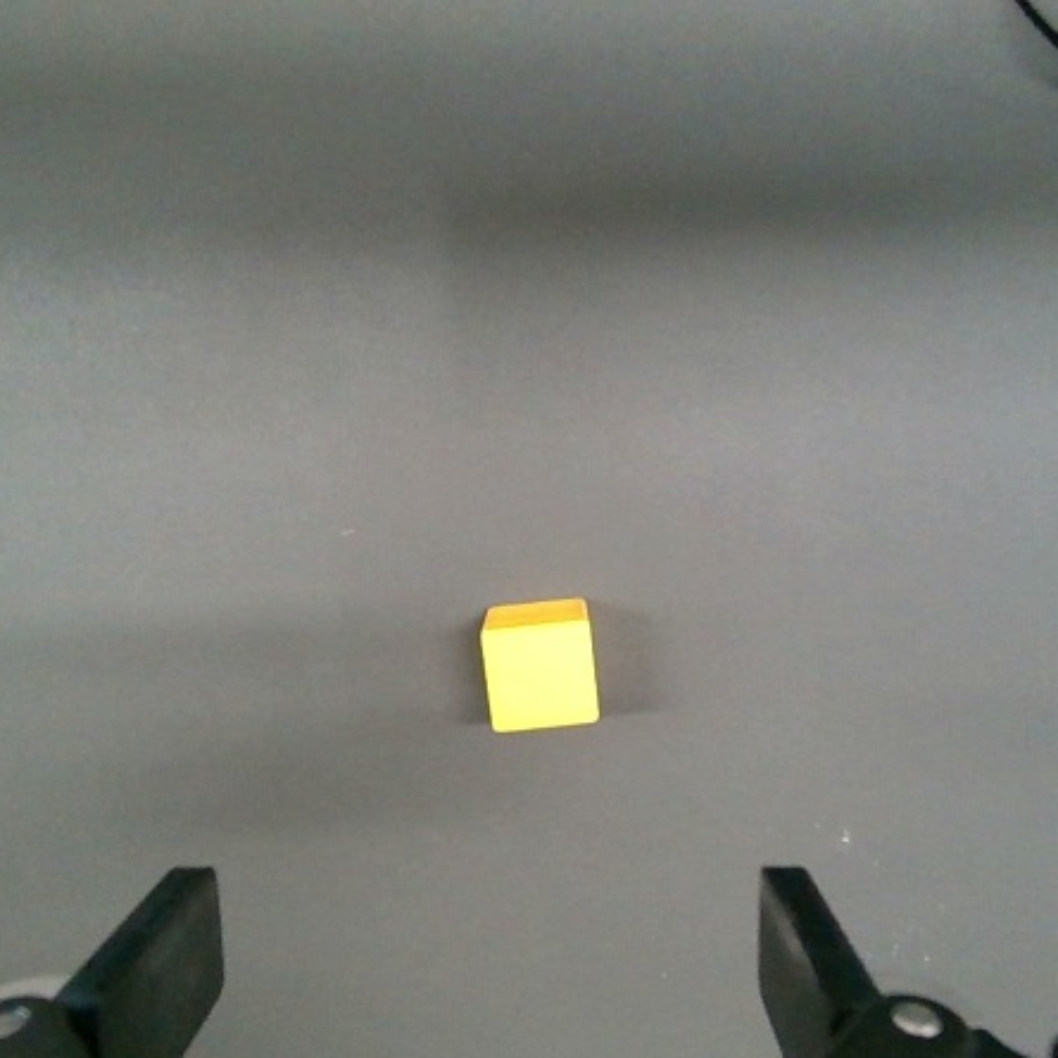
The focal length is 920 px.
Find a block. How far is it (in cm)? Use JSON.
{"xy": [543, 669], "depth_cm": 42.6}
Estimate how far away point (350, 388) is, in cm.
45.4
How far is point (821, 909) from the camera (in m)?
0.13
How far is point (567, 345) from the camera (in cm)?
44.8
